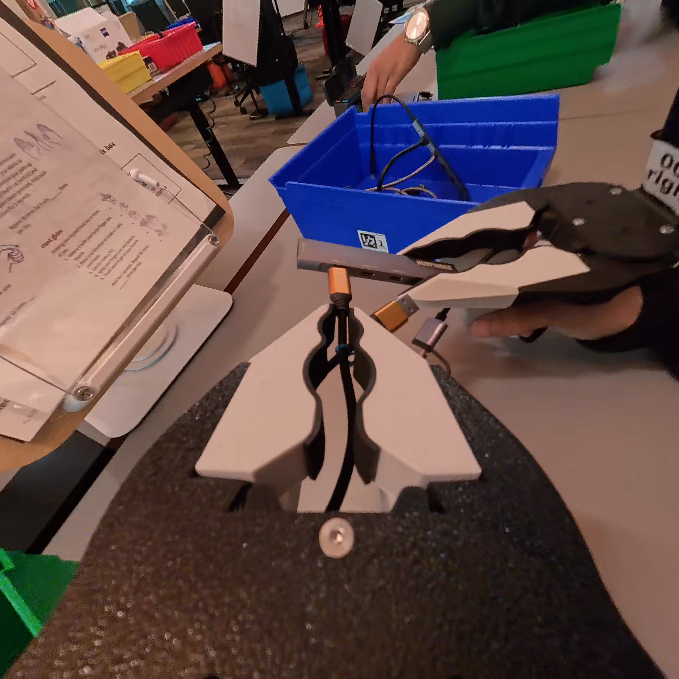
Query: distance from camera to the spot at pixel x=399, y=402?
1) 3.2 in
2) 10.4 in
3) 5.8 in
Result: 1
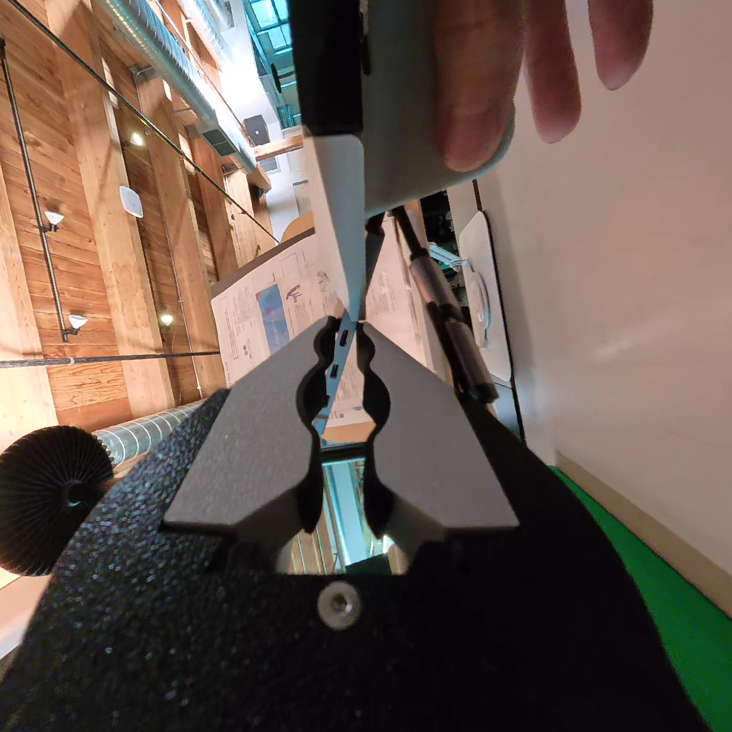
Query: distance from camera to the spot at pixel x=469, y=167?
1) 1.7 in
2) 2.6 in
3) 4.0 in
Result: 3
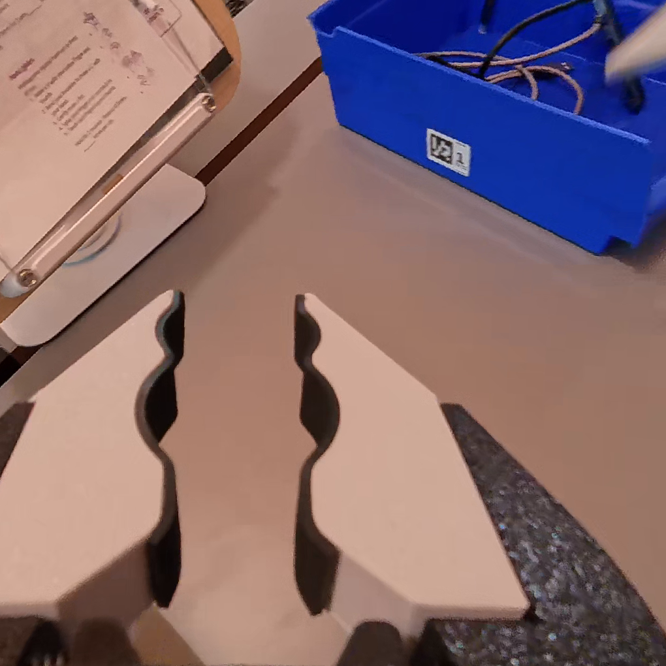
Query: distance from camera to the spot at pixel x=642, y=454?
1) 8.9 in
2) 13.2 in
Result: 2
